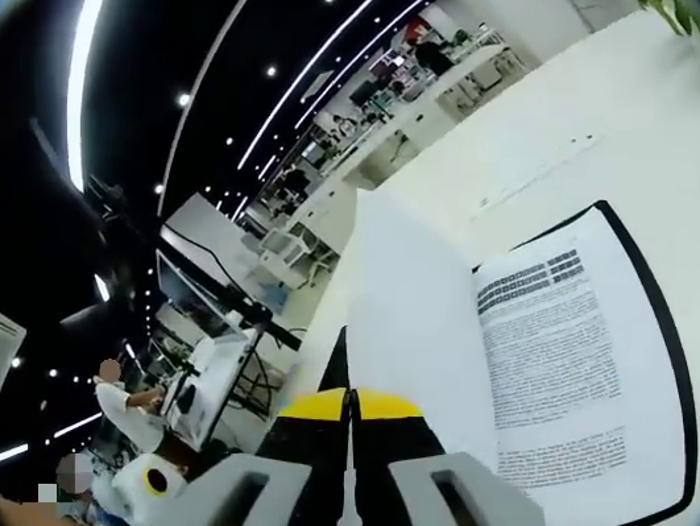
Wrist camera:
the spot at pixel column 243, row 45 z distance from camera (metres): 2.73
the spot at pixel column 411, row 62 farther than the spot at pixel column 526, row 240 by (metres): 3.50
estimated depth of the spot at pixel column 558, row 426 (metres): 0.13
camera-to-spot at pixel column 309, row 303 distance (metres): 3.17
